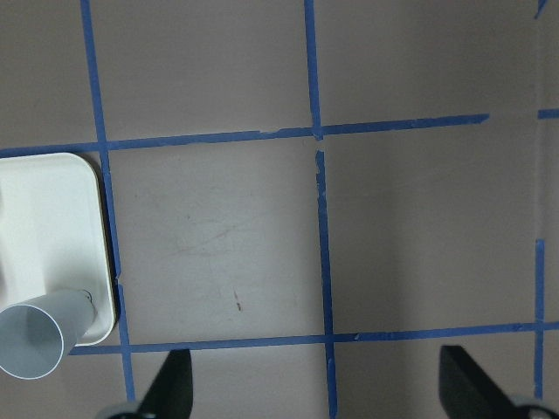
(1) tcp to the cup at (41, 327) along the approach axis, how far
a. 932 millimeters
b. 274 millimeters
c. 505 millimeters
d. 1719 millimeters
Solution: b. 274 millimeters
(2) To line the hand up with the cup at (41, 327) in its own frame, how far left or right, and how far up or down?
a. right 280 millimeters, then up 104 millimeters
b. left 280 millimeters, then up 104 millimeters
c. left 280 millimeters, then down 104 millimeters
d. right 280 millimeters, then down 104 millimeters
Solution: c. left 280 millimeters, then down 104 millimeters
